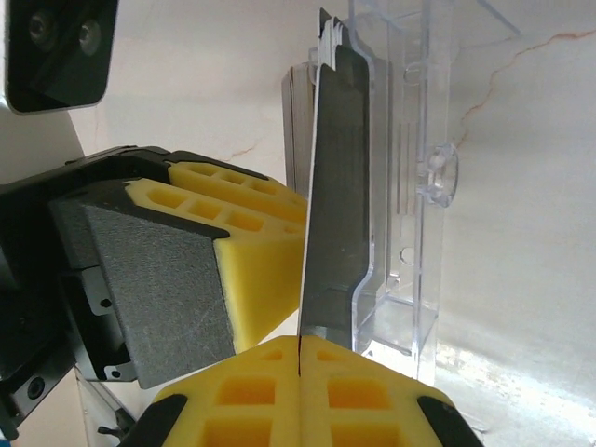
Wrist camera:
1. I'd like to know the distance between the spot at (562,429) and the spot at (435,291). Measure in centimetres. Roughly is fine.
8 cm
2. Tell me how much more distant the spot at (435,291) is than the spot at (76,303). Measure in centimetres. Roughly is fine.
9 cm
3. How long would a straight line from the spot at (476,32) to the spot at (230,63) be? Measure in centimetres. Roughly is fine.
17 cm
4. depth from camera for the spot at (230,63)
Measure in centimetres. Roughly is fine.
27 cm
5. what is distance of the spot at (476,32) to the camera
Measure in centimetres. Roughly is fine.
16 cm
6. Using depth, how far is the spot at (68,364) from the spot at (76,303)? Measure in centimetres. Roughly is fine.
2 cm
